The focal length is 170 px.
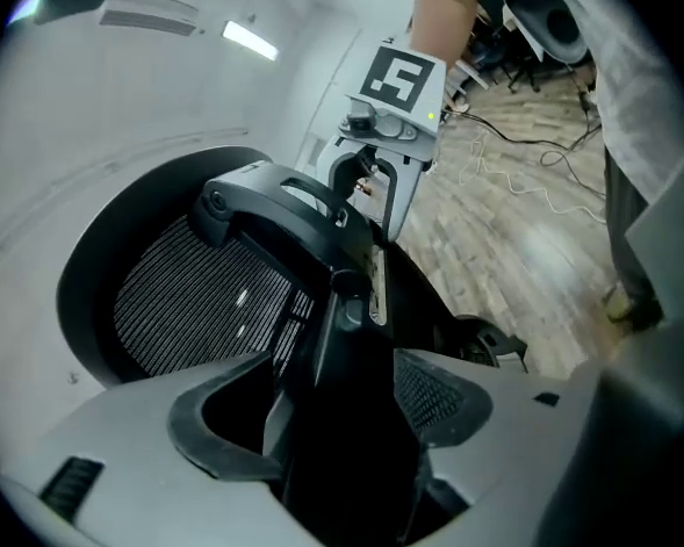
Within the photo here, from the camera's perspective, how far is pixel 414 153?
0.462ft

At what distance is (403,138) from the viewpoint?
13.5 cm

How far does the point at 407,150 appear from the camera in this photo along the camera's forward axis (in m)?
0.142

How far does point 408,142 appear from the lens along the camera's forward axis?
0.451 feet

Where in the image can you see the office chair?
(198, 310)

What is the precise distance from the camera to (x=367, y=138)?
0.149 metres

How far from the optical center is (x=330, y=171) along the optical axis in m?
0.177

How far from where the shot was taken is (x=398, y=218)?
0.172 metres
